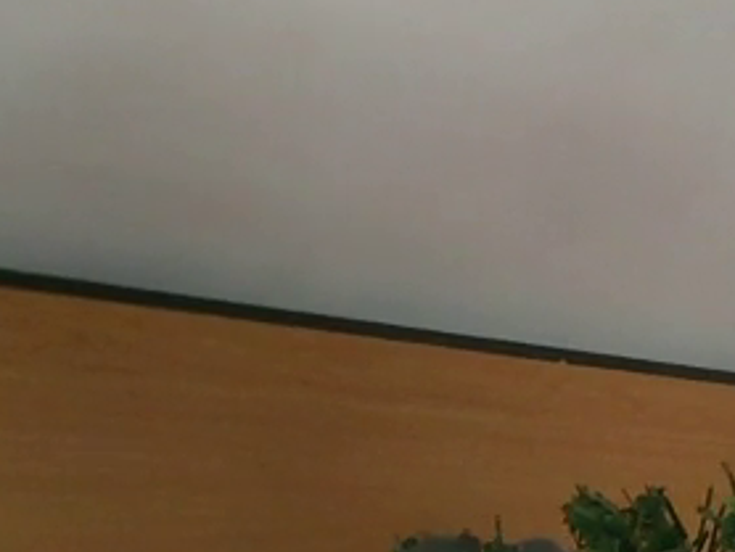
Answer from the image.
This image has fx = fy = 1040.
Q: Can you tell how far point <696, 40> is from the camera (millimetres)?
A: Approximately 555 mm.
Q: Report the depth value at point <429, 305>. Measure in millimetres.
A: Maybe 676 mm.
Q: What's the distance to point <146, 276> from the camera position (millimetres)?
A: Roughly 602 mm.
